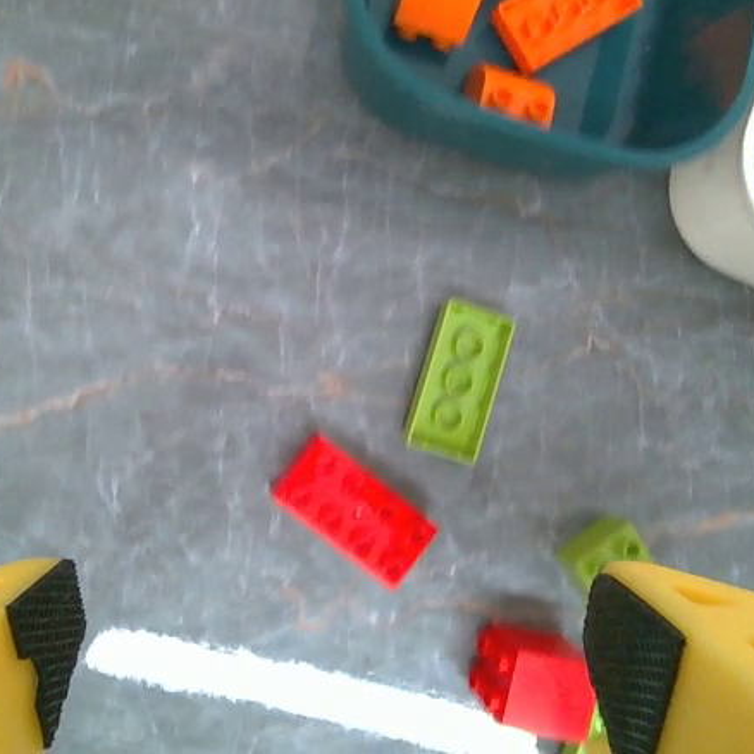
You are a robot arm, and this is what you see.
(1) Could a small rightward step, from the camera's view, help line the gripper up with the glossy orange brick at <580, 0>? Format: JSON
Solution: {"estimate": "yes"}
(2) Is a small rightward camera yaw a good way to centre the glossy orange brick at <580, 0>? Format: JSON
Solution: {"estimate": "yes"}
